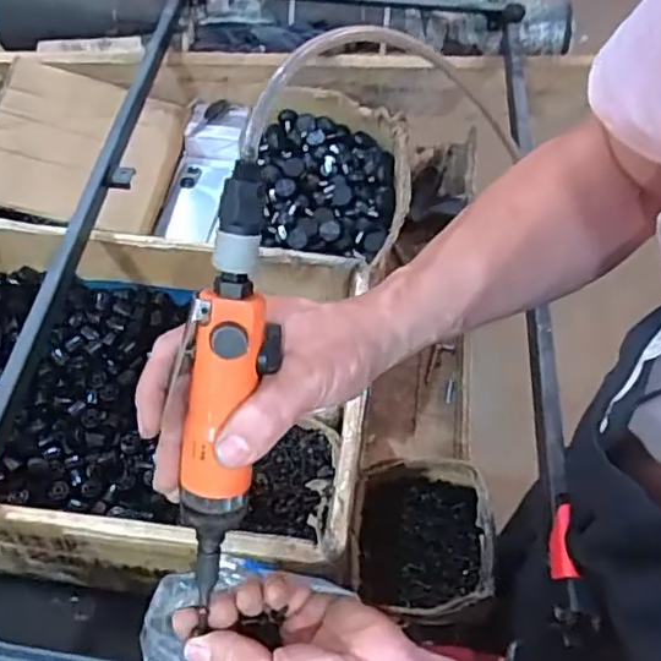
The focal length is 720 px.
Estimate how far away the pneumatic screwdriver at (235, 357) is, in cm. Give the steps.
Edges: (238, 160), (211, 592)
Real size across the view ≈ 24.1 cm
Apparent size = √((238 − 211)² + (592 − 160)²) = 433 px
Distance from the camera = focal length × real size ÷ apparent size = 720 × 24.1 ÷ 433 = 40.1 cm
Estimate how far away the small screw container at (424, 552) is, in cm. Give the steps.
Edges: (424, 459), (424, 625)
Real size across the view ≈ 17.0 cm
Apparent size = 625 − 459 = 166 px
Distance from the camera = focal length × real size ÷ apparent size = 720 × 17.0 ÷ 166 = 73.7 cm
